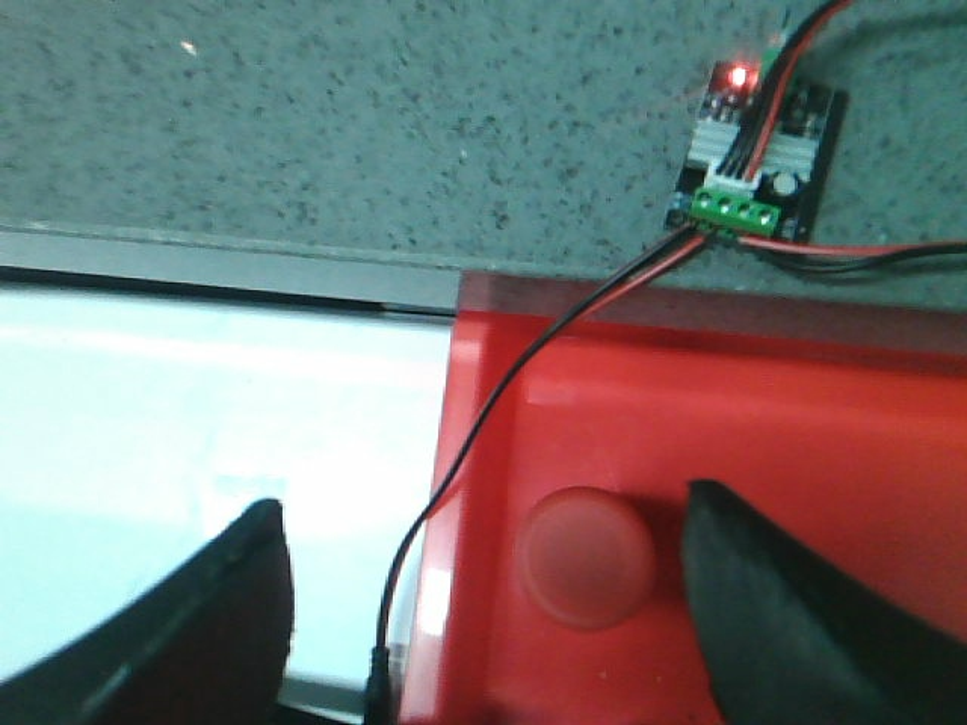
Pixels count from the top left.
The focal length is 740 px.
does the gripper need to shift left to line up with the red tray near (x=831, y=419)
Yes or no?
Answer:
No
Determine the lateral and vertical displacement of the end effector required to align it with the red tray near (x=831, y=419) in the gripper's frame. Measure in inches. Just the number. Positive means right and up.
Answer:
4.8, -1.9
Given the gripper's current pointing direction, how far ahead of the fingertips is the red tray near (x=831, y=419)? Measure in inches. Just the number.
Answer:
5.7
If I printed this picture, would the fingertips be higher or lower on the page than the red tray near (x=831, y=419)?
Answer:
Lower
